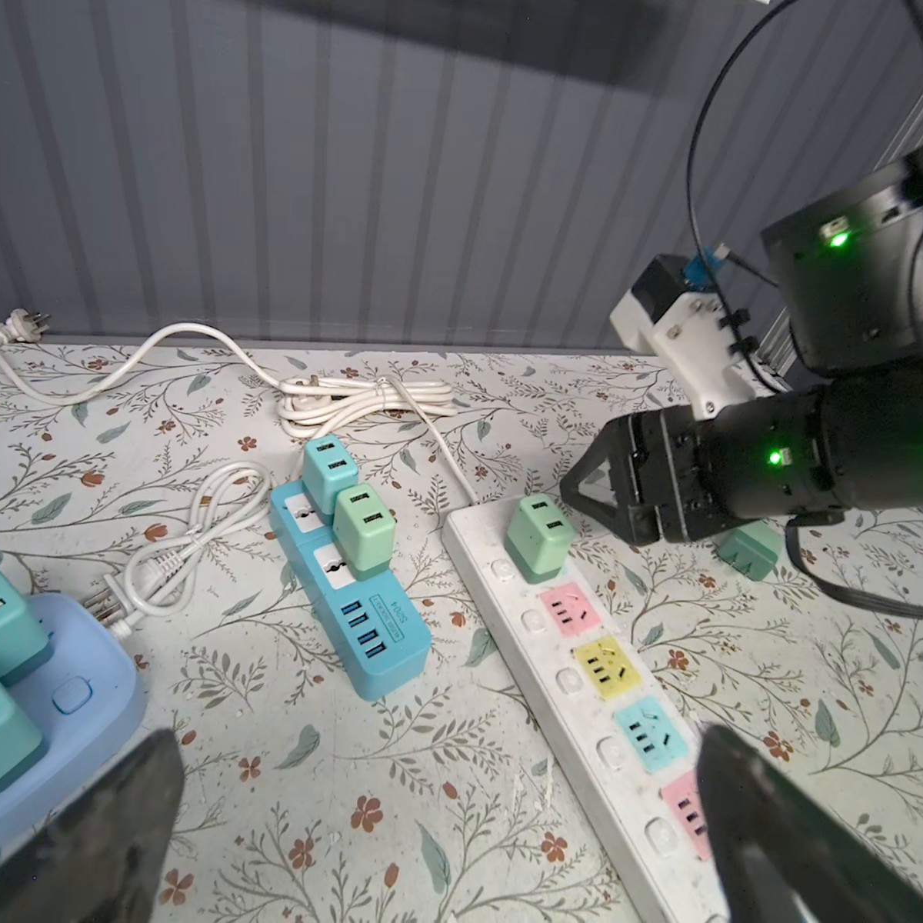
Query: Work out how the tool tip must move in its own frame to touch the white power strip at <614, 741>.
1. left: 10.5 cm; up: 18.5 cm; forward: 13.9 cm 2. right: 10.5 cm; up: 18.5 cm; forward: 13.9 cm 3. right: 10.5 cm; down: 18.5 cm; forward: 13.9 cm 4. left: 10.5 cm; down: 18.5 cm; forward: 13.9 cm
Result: 3. right: 10.5 cm; down: 18.5 cm; forward: 13.9 cm
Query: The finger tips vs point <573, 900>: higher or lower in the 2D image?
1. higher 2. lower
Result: 1. higher
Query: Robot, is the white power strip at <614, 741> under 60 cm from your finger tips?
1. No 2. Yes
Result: 2. Yes
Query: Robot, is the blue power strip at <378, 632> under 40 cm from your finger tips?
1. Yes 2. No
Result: 1. Yes
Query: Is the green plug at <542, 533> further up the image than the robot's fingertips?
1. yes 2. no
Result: 1. yes
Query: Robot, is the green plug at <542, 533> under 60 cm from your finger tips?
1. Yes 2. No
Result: 1. Yes
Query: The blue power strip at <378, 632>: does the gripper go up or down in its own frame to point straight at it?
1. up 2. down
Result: 2. down
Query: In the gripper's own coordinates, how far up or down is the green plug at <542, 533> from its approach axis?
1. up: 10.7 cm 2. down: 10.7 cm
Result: 2. down: 10.7 cm
